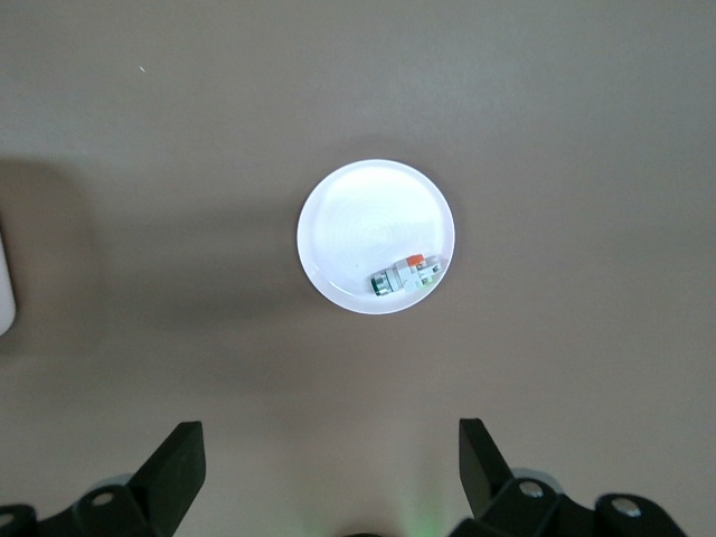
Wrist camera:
Is the pink plate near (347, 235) within a radius of 30 inches around the gripper fingertips?
Options: No | Yes
Answer: Yes
